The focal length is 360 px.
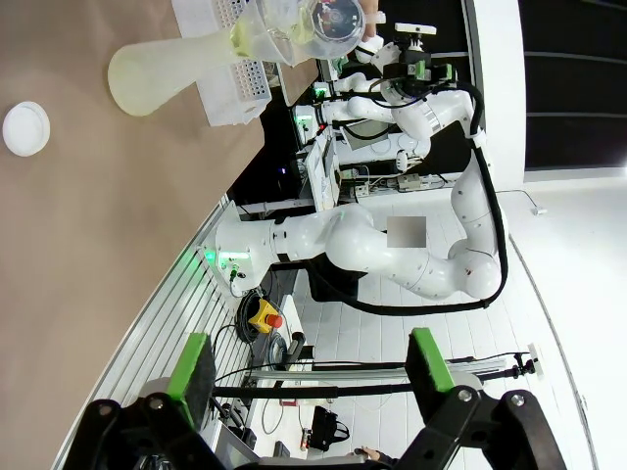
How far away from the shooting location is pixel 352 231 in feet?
2.497

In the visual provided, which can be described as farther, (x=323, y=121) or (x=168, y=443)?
(x=323, y=121)

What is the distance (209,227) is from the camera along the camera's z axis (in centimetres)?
86.5

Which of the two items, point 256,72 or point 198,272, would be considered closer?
point 256,72

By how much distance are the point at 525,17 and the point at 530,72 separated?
2.678 ft

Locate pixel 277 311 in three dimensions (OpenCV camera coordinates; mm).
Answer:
(-103, 208, 1034)

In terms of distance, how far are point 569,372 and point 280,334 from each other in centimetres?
255.3

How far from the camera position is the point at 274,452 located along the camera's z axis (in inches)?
37.90

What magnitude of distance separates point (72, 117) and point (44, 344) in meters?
0.237

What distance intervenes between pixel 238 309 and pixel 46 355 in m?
0.721

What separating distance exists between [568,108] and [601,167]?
48.20 inches

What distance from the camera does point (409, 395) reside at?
2.594 metres

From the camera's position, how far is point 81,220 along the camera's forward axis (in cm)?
32.3

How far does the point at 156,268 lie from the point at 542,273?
3734 millimetres

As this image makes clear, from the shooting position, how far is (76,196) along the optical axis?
31.8 centimetres

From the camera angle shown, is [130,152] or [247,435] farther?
[247,435]

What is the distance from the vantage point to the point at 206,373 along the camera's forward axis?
0.129 metres

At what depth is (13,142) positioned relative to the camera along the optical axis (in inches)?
8.91

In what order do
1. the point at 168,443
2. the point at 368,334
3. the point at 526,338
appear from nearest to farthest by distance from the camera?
1. the point at 168,443
2. the point at 526,338
3. the point at 368,334

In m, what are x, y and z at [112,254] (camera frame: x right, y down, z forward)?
(-0.233, 0.014, 0.368)

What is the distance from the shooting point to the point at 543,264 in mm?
3199

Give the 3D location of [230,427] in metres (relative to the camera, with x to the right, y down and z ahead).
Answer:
(-0.202, 0.460, 0.780)

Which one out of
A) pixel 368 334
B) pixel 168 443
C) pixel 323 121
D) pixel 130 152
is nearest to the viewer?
pixel 168 443
